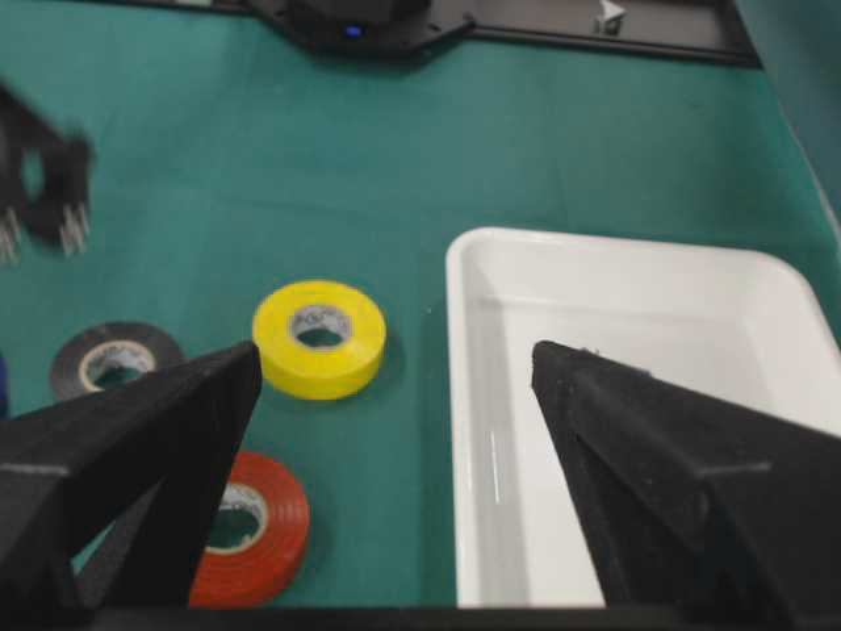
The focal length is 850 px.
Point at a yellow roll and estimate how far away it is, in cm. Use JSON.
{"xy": [339, 325], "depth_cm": 47.5}
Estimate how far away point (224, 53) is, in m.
0.678
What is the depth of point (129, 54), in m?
0.658
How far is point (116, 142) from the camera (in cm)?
58.0
